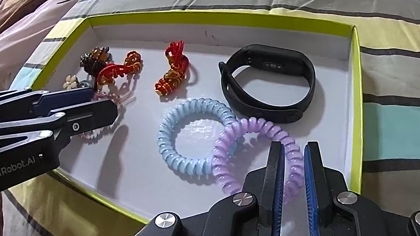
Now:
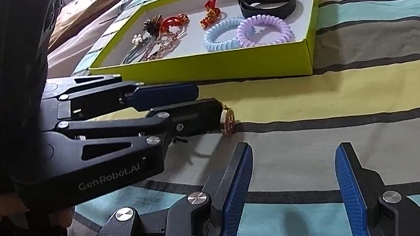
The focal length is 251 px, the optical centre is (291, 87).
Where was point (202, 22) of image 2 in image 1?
[159, 86]
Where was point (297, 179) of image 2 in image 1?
out of view
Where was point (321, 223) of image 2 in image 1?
out of view
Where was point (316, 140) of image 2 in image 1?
out of view
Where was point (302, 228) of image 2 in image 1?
out of view
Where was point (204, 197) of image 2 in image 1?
on the gripper
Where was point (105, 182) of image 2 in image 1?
on the gripper
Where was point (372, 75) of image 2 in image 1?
out of view
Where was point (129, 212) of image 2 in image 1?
on the gripper
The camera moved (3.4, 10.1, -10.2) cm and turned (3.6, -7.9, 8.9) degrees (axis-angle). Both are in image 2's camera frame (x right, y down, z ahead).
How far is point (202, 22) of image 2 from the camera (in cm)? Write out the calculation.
In image 1: (159, 86)
Lens distortion: too large to triangulate
Depth by eye ≈ 27.7 cm
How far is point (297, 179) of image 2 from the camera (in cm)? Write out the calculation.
In image 1: out of view, so can't triangulate
Depth by eye ≈ 14.3 cm
